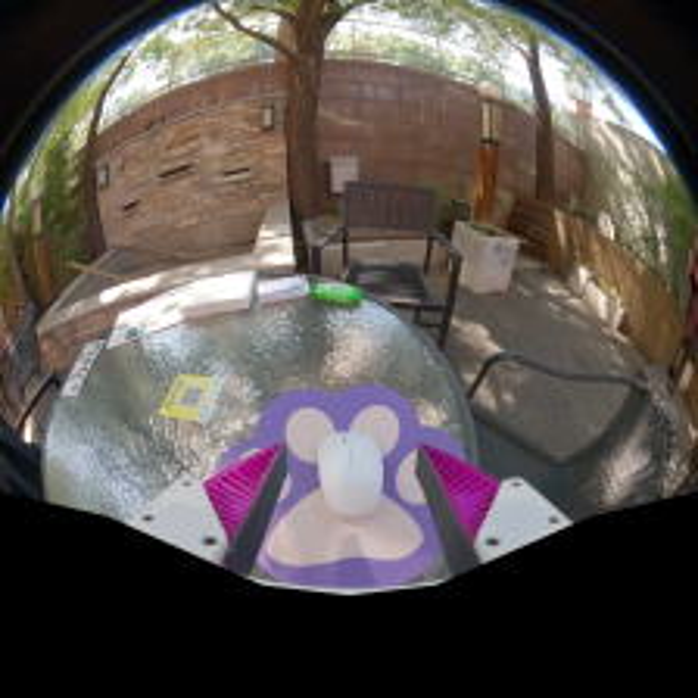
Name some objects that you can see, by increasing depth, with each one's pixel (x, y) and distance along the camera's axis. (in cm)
purple paw mouse pad: [303, 543], 20.4 cm
white computer mouse: [350, 478], 21.5 cm
yellow card: [191, 397], 33.8 cm
white box: [232, 291], 51.2 cm
green bottle: [322, 291], 51.9 cm
black metal chair: [412, 207], 124.4 cm
white planter box: [487, 266], 194.5 cm
white box: [344, 169], 264.3 cm

